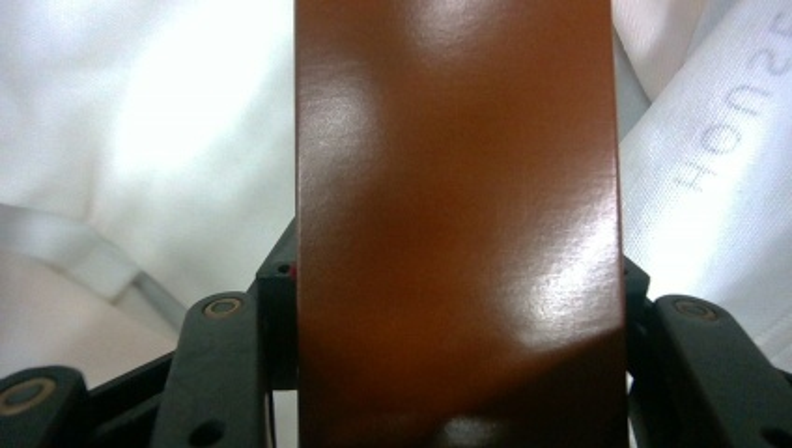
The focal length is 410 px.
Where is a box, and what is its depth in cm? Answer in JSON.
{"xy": [458, 224], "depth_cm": 7.1}
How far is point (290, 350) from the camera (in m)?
0.079
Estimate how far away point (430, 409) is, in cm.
6.9
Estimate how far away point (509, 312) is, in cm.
7.0
